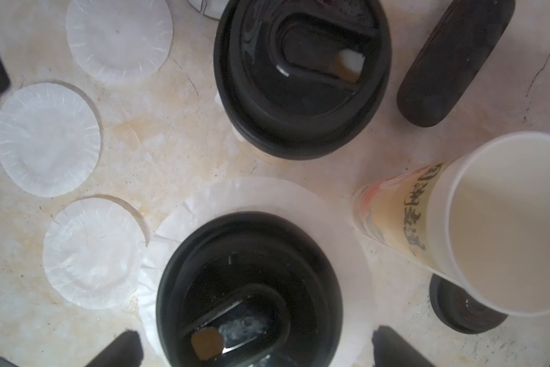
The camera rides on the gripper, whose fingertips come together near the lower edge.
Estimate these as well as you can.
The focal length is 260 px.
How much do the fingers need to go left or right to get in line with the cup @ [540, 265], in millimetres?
right: 163
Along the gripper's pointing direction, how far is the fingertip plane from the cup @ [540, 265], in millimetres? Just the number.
56
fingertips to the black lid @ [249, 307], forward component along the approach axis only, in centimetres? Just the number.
2.2
